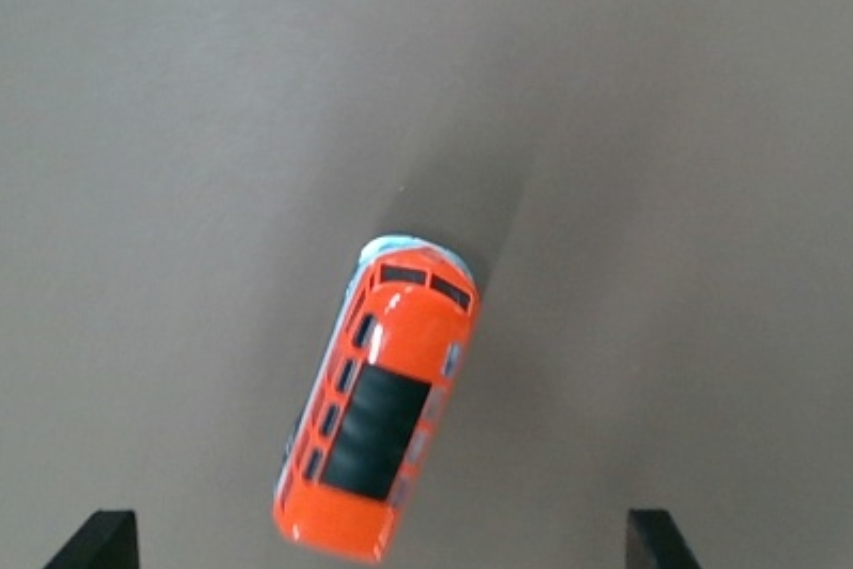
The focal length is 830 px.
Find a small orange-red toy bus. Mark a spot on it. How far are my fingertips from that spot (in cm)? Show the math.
Where the fingertips would meet: pixel (384, 526), depth ≈ 16.4 cm
Small orange-red toy bus: pixel (409, 315), depth ≈ 30.6 cm
Forward = object depth − fingertip depth = 30.6 − 16.4 = 14.2 cm
Right of the fingertips ≈ 0.0 cm
Down from the fingertips ≈ -2.4 cm
Straight-line distance = √(forward² + right² + down²) = √(14.2² + 0.0² + (-2.4)²) = 14.4 cm
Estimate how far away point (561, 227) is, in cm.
35.8
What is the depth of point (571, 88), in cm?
35.0
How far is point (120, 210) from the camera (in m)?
0.335
